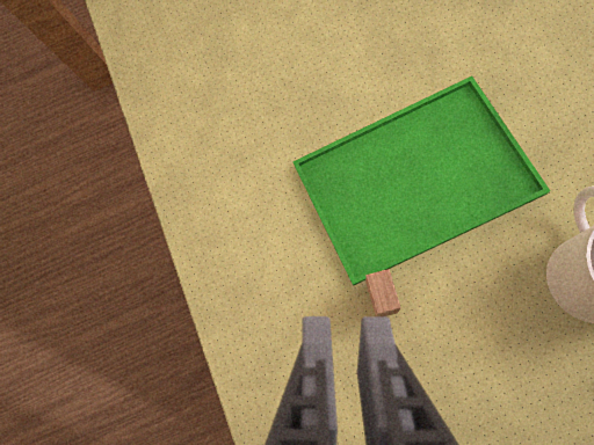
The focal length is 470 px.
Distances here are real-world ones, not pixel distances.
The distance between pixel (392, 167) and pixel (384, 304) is 173 mm.
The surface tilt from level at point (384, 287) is 0°.
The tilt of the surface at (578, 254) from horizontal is 90°.
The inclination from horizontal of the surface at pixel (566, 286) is 90°.
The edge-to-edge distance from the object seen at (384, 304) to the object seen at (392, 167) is 4 mm.
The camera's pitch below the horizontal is 72°.
